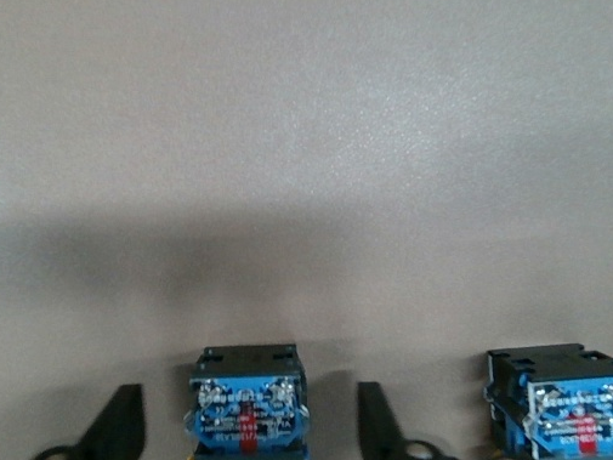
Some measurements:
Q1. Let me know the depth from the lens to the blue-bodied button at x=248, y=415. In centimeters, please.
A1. 13.1cm.

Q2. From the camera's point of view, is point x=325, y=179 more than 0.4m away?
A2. No.

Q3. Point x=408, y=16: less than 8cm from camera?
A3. No.

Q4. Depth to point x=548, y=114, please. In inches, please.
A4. 6.0in.

